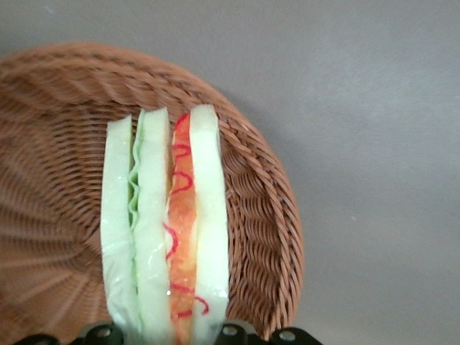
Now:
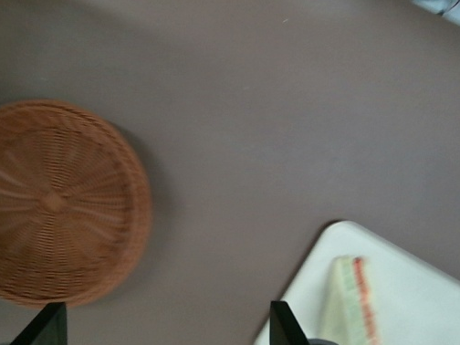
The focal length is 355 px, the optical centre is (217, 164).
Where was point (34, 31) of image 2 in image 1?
out of view
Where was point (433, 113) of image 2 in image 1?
out of view
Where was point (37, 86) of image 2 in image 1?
[40, 24]
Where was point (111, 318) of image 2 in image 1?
out of view
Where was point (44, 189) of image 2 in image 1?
[86, 220]
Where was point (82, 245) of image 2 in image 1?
hidden
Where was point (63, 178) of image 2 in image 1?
hidden
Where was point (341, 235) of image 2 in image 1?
out of view
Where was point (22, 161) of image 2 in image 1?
[37, 174]
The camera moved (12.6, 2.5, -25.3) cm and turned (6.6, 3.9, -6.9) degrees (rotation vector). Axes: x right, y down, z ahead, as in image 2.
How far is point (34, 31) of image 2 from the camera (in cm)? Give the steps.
Same point in image 1: out of view, so can't triangulate
Depth by eye: about 51.1 cm
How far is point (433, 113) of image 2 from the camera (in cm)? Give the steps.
Same point in image 1: out of view, so can't triangulate
Depth by eye: about 53.0 cm
